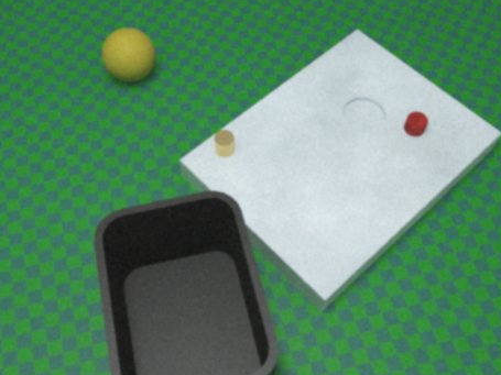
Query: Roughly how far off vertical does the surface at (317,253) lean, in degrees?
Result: About 90 deg.
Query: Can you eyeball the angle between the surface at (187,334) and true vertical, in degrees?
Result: About 90 deg.
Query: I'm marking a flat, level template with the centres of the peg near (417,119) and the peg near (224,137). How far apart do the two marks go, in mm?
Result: About 131 millimeters.
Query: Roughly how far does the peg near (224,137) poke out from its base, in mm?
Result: About 14 millimeters.
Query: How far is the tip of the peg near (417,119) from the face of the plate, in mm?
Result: About 10 millimeters.
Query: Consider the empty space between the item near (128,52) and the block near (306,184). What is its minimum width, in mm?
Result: About 77 millimeters.
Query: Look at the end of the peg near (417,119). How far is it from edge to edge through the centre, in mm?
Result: About 14 millimeters.
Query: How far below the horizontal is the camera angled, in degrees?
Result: About 60 deg.
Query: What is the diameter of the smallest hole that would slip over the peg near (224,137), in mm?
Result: About 13 millimeters.
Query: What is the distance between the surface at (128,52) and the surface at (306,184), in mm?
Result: About 159 millimeters.
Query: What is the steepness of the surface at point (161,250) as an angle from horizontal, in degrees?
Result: About 90 deg.
